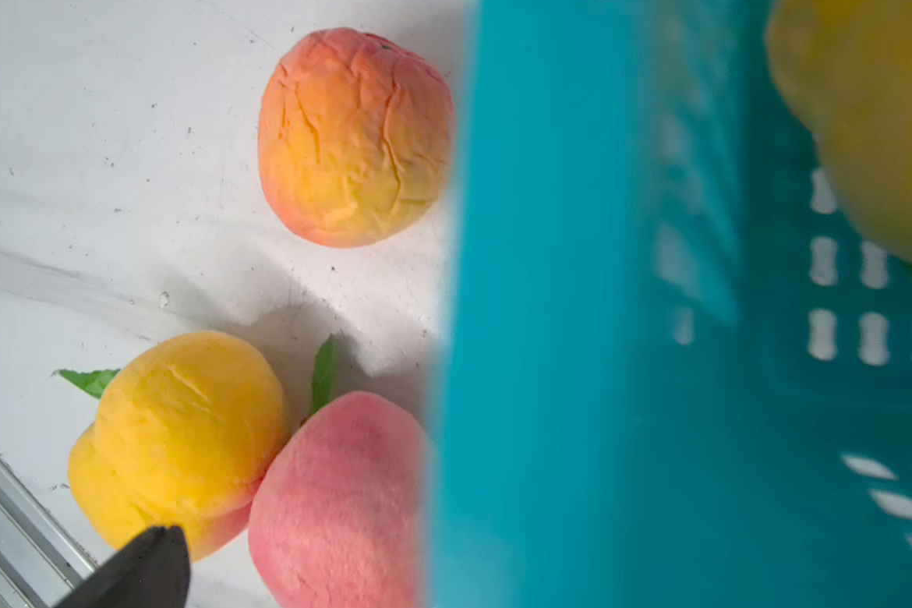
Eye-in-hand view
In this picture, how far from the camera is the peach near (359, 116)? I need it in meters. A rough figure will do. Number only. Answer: 0.16
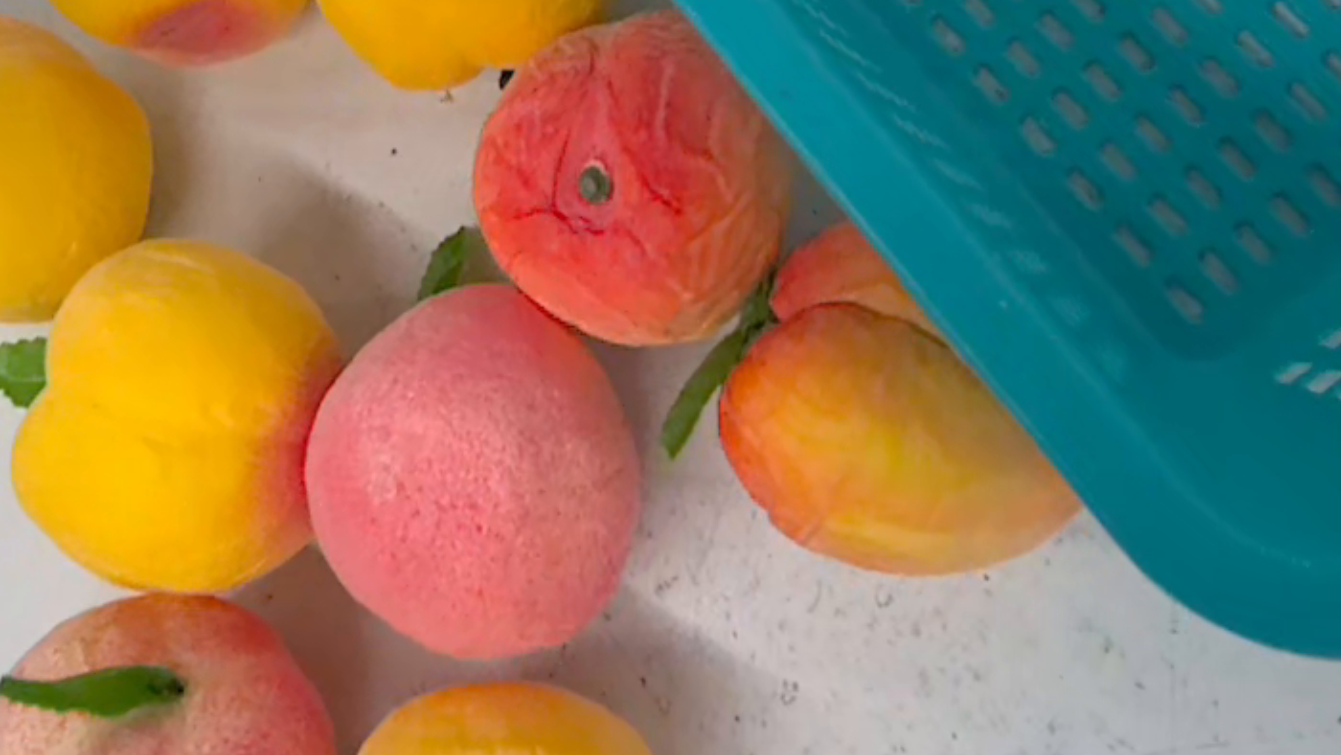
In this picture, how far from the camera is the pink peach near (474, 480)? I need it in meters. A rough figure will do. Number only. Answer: 0.26
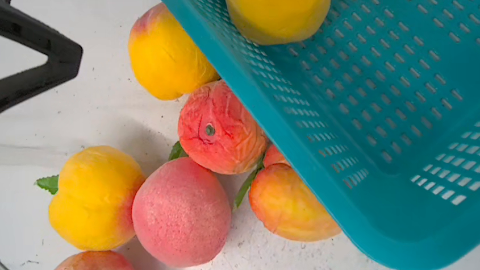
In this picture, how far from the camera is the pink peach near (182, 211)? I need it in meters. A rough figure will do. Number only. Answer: 0.27
